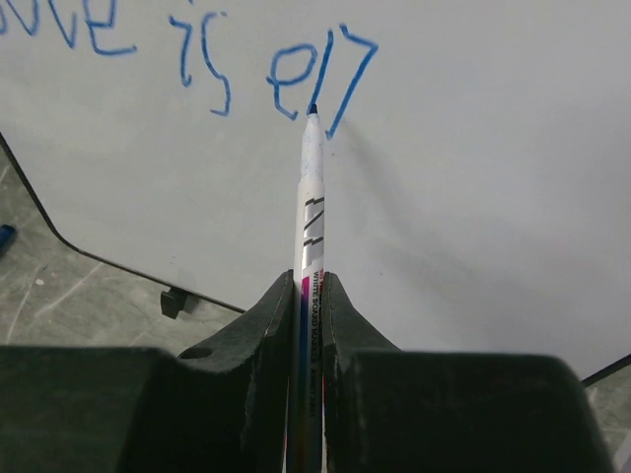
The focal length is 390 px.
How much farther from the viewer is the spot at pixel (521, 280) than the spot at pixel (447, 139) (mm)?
Approx. 45 mm.
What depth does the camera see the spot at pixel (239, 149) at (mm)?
Approx. 206 mm.
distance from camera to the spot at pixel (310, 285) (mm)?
Approx. 122 mm.
